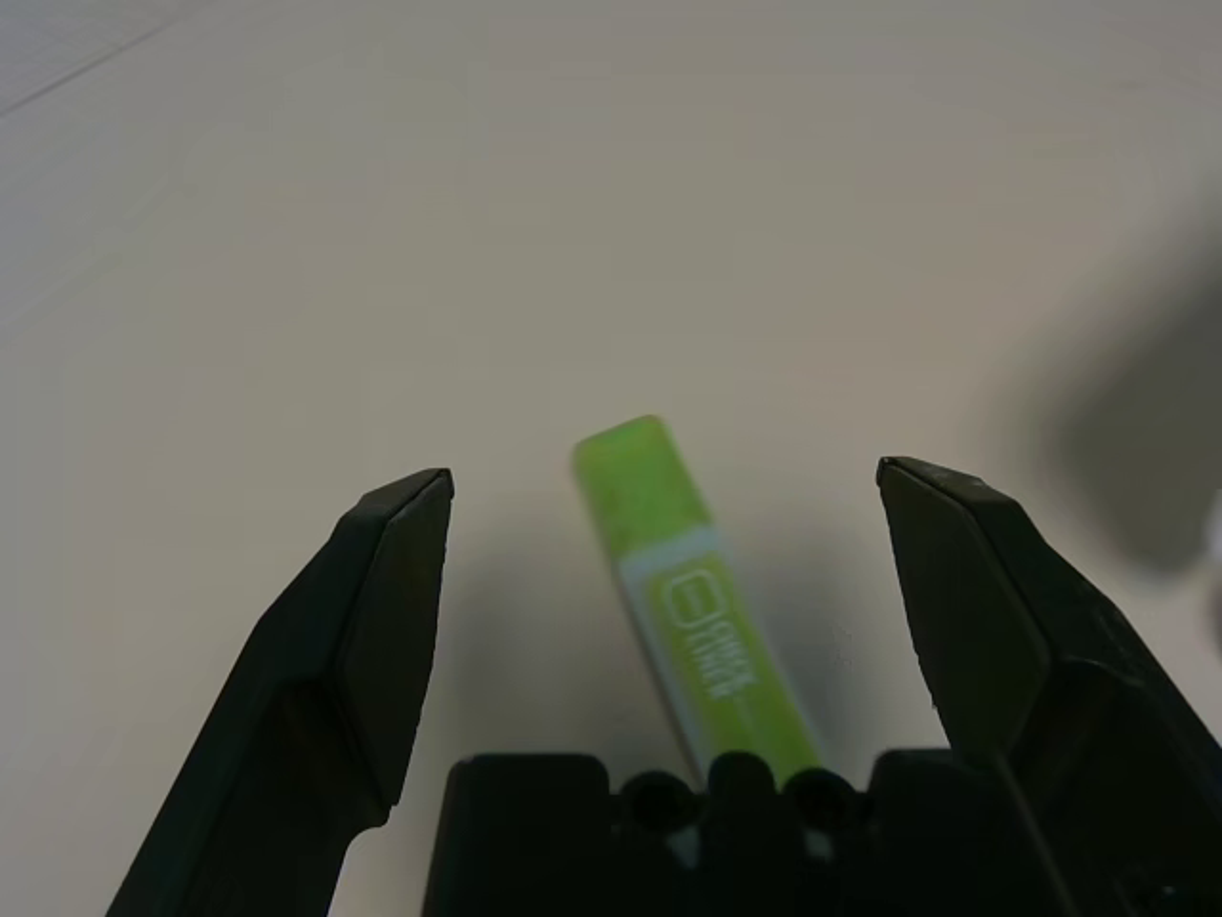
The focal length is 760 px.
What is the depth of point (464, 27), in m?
0.290
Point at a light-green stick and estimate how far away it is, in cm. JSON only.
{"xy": [699, 612], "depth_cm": 16.3}
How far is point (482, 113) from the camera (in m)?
0.264
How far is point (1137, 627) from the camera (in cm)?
15.6
